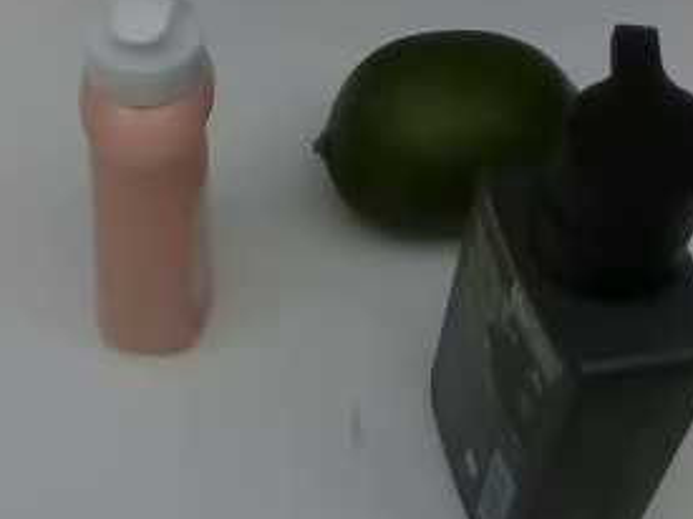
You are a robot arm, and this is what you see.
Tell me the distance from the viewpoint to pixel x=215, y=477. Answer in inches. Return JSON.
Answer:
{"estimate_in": 16.2}
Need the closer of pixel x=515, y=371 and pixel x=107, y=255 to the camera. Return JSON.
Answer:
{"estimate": "pixel x=515, y=371"}
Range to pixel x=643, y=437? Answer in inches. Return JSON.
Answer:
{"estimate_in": 13.3}
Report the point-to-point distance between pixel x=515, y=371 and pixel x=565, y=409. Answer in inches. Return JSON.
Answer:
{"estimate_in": 0.9}
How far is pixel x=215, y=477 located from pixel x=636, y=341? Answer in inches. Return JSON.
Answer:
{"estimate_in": 5.5}
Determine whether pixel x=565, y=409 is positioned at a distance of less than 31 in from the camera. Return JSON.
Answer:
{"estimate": true}
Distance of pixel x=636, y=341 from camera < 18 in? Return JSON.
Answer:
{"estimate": true}
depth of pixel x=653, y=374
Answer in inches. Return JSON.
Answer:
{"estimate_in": 12.4}
